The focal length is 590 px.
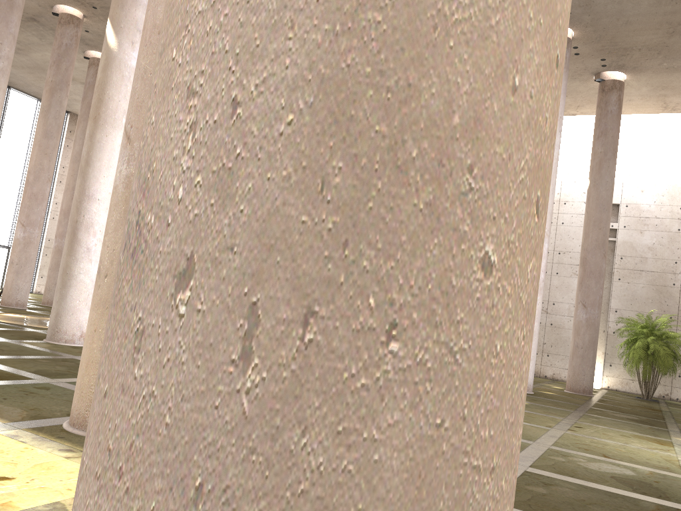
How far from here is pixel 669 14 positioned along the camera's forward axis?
1567 centimetres

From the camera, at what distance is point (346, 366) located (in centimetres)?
78

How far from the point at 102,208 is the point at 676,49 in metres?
16.5

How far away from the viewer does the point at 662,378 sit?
22064 millimetres

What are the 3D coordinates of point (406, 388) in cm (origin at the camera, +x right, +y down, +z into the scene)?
(9, 18, 80)

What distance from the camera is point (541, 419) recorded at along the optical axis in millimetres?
11062

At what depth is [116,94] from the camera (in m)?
12.2

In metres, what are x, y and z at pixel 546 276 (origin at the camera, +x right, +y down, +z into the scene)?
(8.55, 0.87, 24.50)

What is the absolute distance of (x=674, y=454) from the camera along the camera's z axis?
9.19 m

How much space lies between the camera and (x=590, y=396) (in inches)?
725

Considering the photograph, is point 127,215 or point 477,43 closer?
point 477,43

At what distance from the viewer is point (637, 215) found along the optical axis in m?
23.3

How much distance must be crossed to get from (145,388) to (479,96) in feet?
2.11

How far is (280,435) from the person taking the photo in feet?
2.53

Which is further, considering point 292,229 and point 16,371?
point 16,371

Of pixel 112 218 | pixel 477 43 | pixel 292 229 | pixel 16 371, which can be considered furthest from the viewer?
pixel 16 371

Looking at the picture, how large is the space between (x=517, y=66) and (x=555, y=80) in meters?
0.14

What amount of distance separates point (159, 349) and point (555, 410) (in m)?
13.4

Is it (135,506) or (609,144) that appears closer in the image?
(135,506)

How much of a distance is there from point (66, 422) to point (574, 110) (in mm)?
22173

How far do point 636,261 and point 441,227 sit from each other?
2500cm

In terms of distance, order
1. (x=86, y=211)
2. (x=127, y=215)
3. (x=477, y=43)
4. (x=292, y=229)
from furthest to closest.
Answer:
(x=86, y=211) > (x=127, y=215) > (x=477, y=43) > (x=292, y=229)

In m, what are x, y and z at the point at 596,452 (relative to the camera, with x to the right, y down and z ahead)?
(3.65, 2.79, 8.39)
